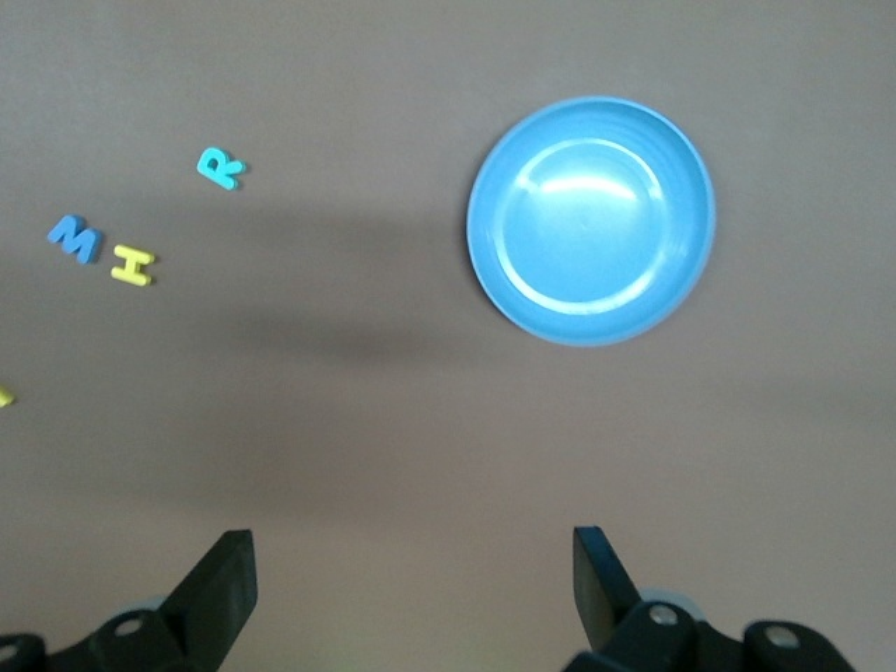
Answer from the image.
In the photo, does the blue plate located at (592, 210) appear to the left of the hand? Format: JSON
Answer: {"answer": false}
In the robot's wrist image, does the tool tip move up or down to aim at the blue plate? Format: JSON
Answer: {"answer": "up"}
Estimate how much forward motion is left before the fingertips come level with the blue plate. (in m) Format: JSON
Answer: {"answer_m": 0.298}
